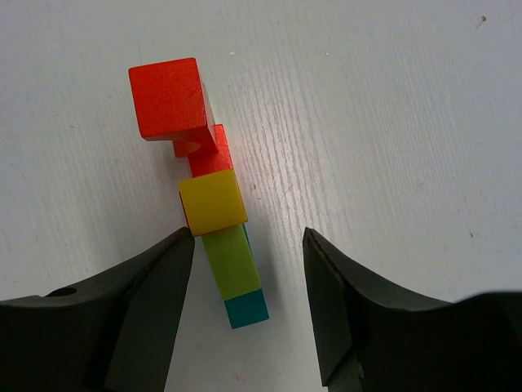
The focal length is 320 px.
**Question:** Judging by the image, how wide do you think the yellow cube seen at (213, 202) is? A rough figure will do.
**Answer:** 26 mm

**Question:** Give me the range from the camera to the green bar seen at (230, 263). A rough figure will do.
**Answer:** 188 mm

